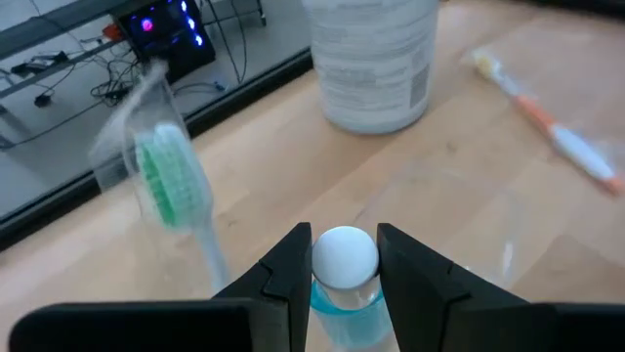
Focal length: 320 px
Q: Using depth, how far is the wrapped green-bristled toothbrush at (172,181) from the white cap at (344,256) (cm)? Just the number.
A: 5.5
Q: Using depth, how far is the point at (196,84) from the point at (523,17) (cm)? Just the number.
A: 208.8
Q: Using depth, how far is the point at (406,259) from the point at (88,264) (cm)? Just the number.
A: 27.8
